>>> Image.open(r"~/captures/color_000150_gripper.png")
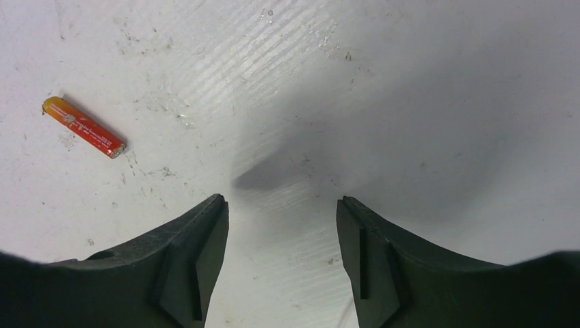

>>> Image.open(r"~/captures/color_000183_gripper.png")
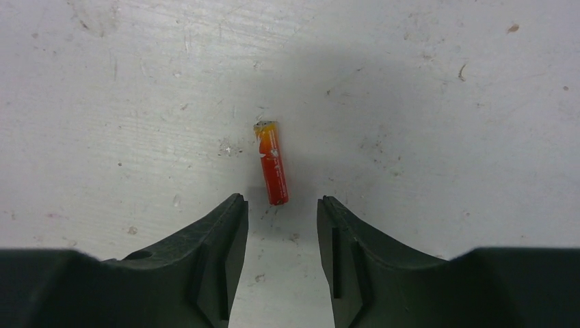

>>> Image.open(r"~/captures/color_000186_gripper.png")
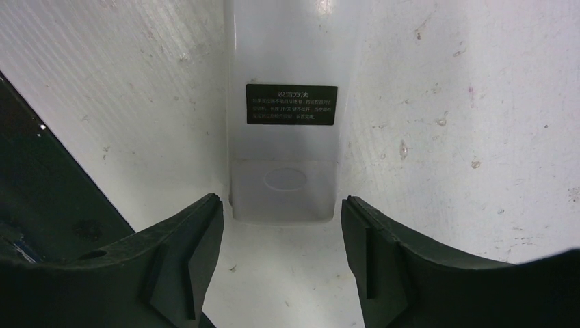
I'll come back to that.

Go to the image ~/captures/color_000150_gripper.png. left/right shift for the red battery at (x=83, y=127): left: 103 mm
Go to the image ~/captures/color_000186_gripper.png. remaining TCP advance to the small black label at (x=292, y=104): 15 mm
